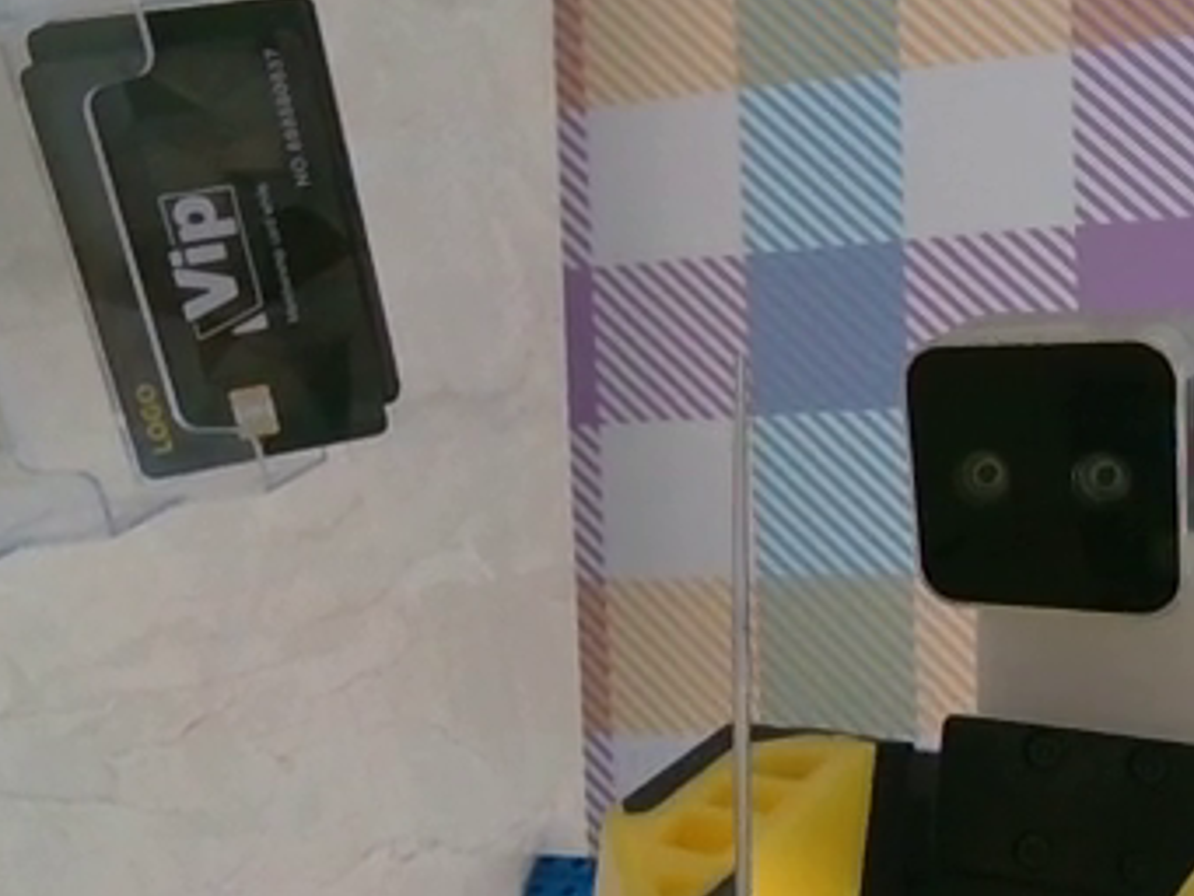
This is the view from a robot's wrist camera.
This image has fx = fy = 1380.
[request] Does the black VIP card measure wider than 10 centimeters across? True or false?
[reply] false
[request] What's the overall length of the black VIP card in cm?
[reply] Around 8.9 centimeters long.
